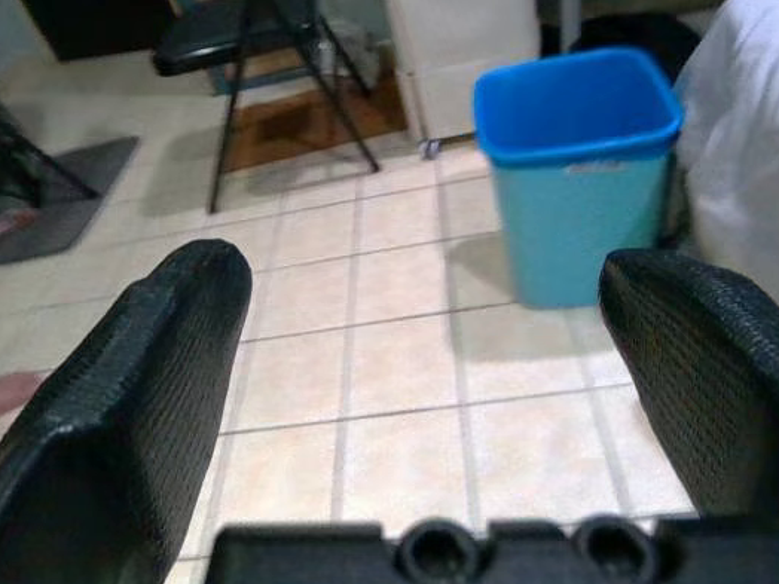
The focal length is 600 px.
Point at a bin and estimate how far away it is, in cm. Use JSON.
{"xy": [584, 165], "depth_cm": 80.2}
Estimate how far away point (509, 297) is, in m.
1.06
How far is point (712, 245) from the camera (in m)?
0.68
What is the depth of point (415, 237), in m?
1.24
